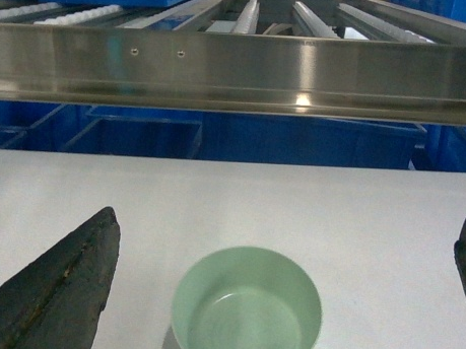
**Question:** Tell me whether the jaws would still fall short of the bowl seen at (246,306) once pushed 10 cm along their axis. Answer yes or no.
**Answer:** yes

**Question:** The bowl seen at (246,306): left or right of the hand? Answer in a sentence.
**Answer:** In the photo, the bowl seen at (246,306) is found to the left of the gripper.

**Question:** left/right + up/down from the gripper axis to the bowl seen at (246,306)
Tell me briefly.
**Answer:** Move the gripper 1.8 cm left and 25.3 cm down.

